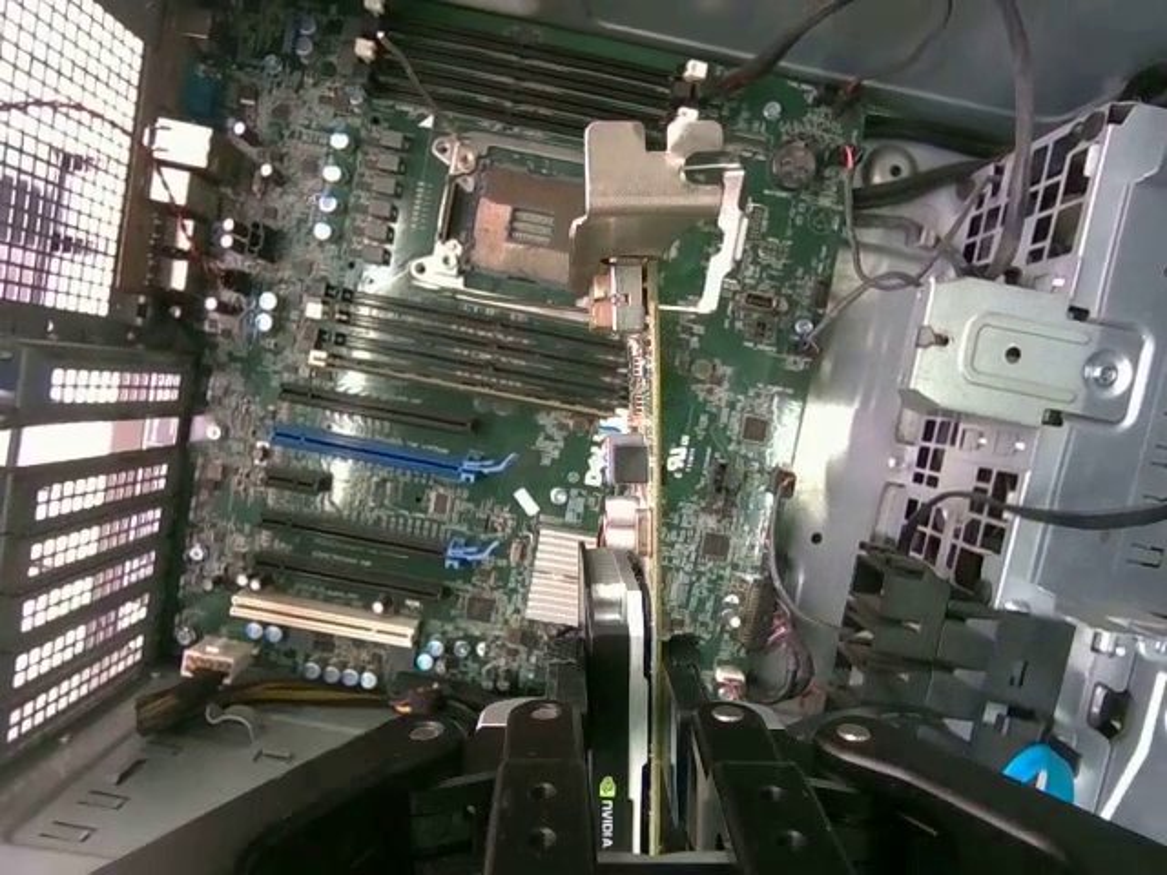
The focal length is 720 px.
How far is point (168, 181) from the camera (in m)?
0.30
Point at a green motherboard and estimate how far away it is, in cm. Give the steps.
Pixel: (398, 454)
Edges: (208, 313), (800, 412)
Span in the image = √((800 - 208)² + (412 - 313)²) = 600 px
Actual span ≈ 28.2 cm
Distance from the camera = focal length × actual span / span in the image = 720 × 28.2 / 600 = 33.8 cm
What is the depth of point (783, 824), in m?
0.08
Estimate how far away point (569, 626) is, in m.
0.35
